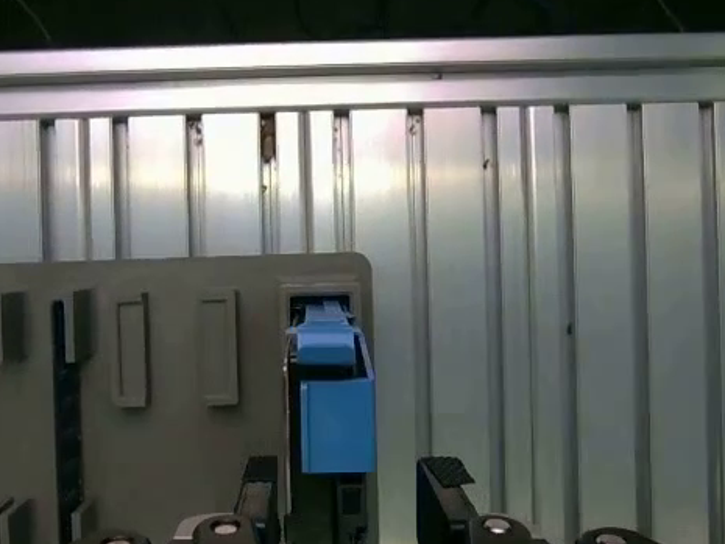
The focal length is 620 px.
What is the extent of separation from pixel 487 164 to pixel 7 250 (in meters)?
0.266

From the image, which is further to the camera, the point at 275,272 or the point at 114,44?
the point at 114,44

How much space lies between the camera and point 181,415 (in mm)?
321

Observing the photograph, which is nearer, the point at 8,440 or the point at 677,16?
the point at 8,440

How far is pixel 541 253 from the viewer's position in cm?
34.5

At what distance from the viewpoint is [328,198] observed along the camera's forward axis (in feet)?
1.094

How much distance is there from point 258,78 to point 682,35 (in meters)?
0.232

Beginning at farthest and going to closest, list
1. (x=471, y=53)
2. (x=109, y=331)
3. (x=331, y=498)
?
(x=471, y=53) > (x=109, y=331) > (x=331, y=498)

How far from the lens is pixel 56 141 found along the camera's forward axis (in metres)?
0.319

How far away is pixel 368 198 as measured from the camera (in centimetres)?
33.5

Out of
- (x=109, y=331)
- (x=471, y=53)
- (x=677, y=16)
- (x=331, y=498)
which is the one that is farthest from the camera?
(x=677, y=16)

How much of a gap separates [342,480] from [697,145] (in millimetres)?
285

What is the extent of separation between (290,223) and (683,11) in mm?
1177

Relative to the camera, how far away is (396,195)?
0.336m

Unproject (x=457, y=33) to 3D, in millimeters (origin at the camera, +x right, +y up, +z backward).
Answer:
(178, 449, -1161)

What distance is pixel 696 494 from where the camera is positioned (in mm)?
357

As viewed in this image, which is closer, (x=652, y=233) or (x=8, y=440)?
(x=8, y=440)

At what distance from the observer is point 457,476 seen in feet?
0.488

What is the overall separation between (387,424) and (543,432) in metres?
0.085

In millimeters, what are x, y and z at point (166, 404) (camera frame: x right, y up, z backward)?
(-103, -70, -320)

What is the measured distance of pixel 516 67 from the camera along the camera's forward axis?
0.340 m

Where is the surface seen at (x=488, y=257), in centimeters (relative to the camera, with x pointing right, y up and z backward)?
(6.8, 0.8, -34.4)

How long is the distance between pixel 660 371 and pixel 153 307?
276mm
